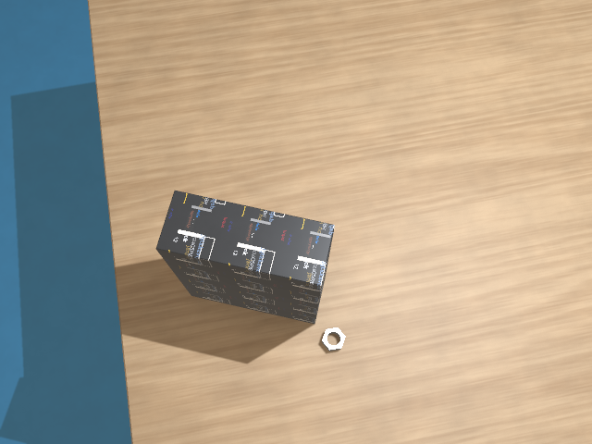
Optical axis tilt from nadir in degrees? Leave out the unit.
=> 19
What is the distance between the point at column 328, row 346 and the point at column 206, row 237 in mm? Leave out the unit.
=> 248
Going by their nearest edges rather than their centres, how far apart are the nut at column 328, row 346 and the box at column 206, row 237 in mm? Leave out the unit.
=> 16
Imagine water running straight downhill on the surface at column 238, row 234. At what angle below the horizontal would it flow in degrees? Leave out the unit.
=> 0
